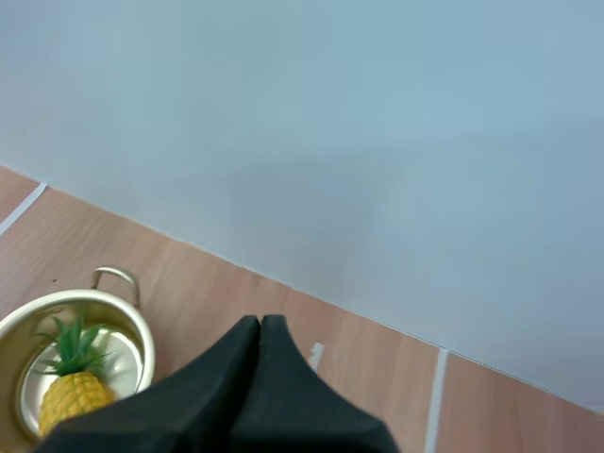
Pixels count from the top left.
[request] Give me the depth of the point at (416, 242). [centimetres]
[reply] 33.8 cm.
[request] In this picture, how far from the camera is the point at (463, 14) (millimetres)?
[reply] 174 mm.
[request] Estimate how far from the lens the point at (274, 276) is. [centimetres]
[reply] 51.3 cm.
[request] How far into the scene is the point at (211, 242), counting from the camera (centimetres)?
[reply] 49.7 cm.
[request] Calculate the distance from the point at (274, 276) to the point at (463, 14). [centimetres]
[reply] 39.7 cm.
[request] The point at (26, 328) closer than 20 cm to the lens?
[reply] No.
